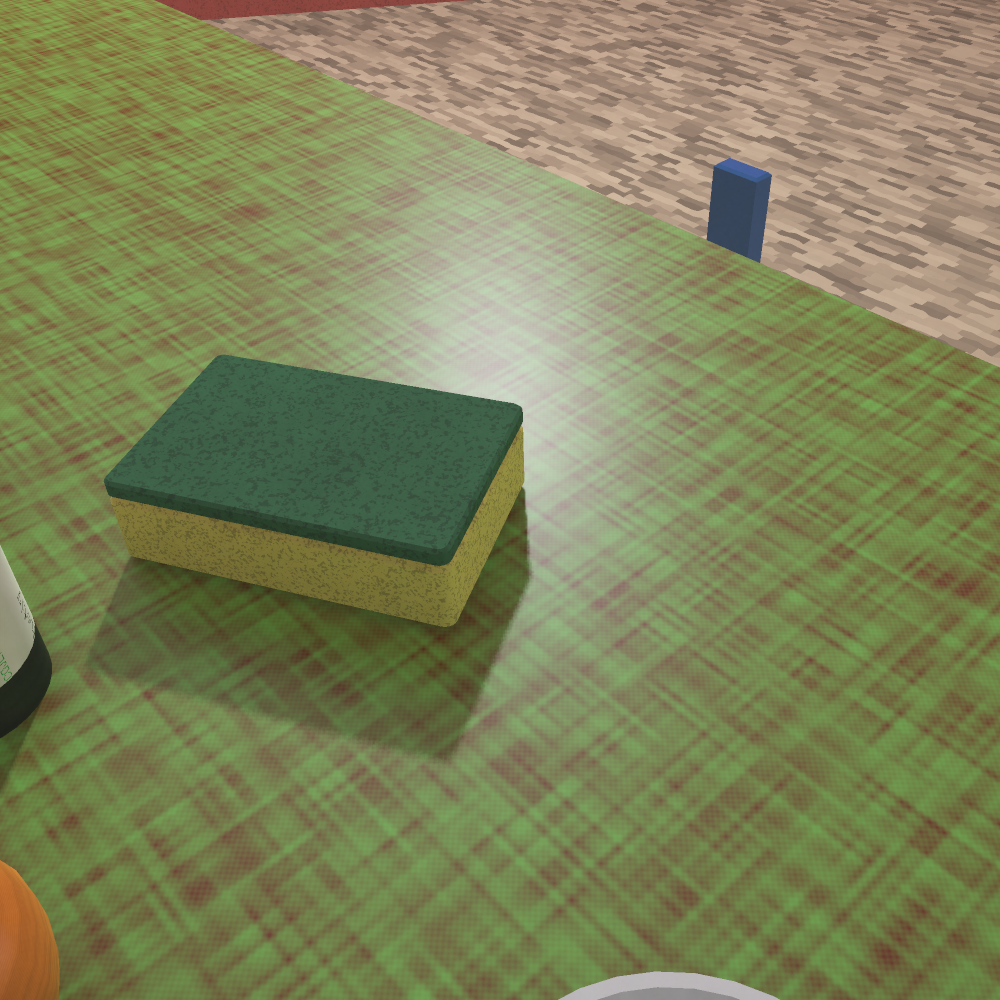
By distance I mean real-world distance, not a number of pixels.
Operator: Next, the distance between point (373,516) and point (851,595).
Robot: 13.4 cm
Operator: Straight-line distance, the sponge seen at (324,486) to point (569,79)?
Robot: 227.5 cm
Operator: Say the depth of the sponge seen at (324,486).
Robot: 30.3 cm
